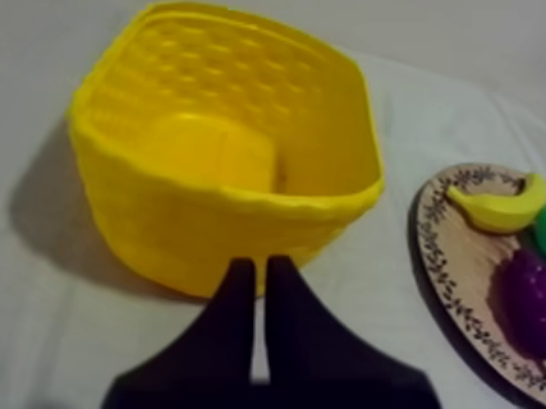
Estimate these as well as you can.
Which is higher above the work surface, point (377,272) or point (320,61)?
point (320,61)
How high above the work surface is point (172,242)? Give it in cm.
about 6.1 centimeters
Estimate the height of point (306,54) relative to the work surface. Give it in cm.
about 9.3 centimeters
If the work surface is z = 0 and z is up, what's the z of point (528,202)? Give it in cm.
about 3.5 centimeters
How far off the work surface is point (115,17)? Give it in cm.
about 0.0 centimeters
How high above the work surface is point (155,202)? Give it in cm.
about 9.2 centimeters
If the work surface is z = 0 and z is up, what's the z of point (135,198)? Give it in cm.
about 8.8 centimeters
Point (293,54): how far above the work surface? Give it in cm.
about 8.8 centimeters
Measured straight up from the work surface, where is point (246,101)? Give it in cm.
about 2.8 centimeters
